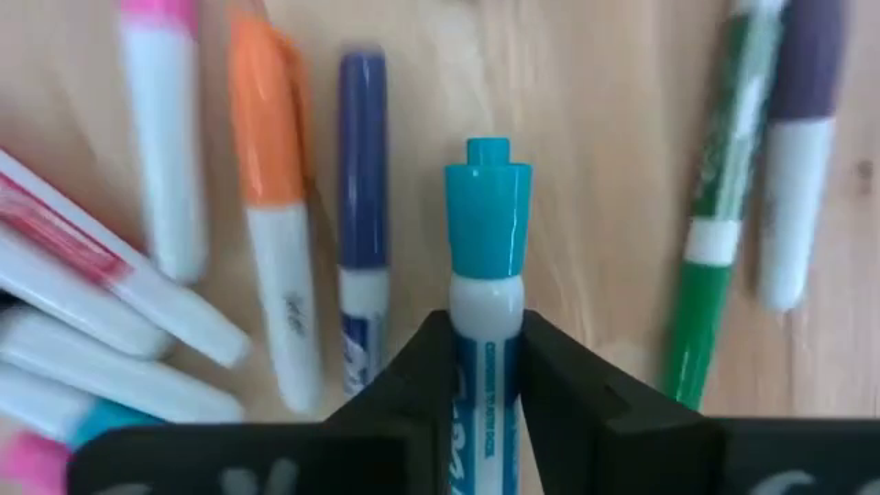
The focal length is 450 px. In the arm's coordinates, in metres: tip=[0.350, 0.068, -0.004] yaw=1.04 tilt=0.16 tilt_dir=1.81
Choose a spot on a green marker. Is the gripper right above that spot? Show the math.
Green marker: at (718, 234)
Going straight down, the gripper lands at: (484, 326)
Offset right in the image ≈ 0.059 m
Offset up in the image ≈ 0.022 m
Image right, in the arm's axes = (cos(yaw), sin(yaw)) = (cos(1.04), sin(1.04)) = (0.506, 0.862)
Image up, in the arm's axes = (-sin(yaw), cos(yaw)) = (-0.862, 0.506)
Move = offset right × image right + offset up × image up = 0.059 × (0.506, 0.862) + 0.022 × (-0.862, 0.506) = (0.011, 0.062) m
New position = tip + move = (0.350, 0.068) + (0.011, 0.062) = (0.361, 0.130) m
Distance to move = √(0.011² + 0.062²) = 0.063 m
Lined up (within 0.02 m)? 0.063 ≥ 0.02, so no
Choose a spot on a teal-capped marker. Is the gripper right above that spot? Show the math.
Teal-capped marker: at (486, 261)
Going straight down, the gripper lands at: (484, 326)
Offset right in the image ≈ -0.003 m
Offset up in the image ≈ 0.020 m
Image right, in the arm's axes = (cos(yaw), sin(yaw)) = (cos(1.04), sin(1.04)) = (0.506, 0.862)
Image up, in the arm's axes = (-sin(yaw), cos(yaw)) = (-0.862, 0.506)
Move = offset right × image right + offset up × image up = -0.003 × (0.506, 0.862) + 0.020 × (-0.862, 0.506) = (-0.019, 0.008) m
New position = tip + move = (0.350, 0.068) + (-0.019, 0.008) = (0.331, 0.076) m
Distance to move = √((-0.019)² + 0.008²) = 0.021 m
Lined up (within 0.02 m)? 0.021 ≥ 0.02, so no
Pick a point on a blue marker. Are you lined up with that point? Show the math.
Blue marker: at (360, 227)
Going straight down, the gripper lands at: (484, 326)
Offset right in the image ≈ -0.028 m
Offset up in the image ≈ 0.025 m
Image right, in the arm's axes = (cos(yaw), sin(yaw)) = (cos(1.04), sin(1.04)) = (0.506, 0.862)
Image up, in the arm's axes = (-sin(yaw), cos(yaw)) = (-0.862, 0.506)
Move = offset right × image right + offset up × image up = -0.028 × (0.506, 0.862) + 0.025 × (-0.862, 0.506) = (-0.036, -0.011) m
New position = tip + move = (0.350, 0.068) + (-0.036, -0.011) = (0.314, 0.057) m
Distance to move = √((-0.036)² + (-0.011)²) = 0.038 m
Lined up (within 0.02 m)? 0.038 ≥ 0.02, so no
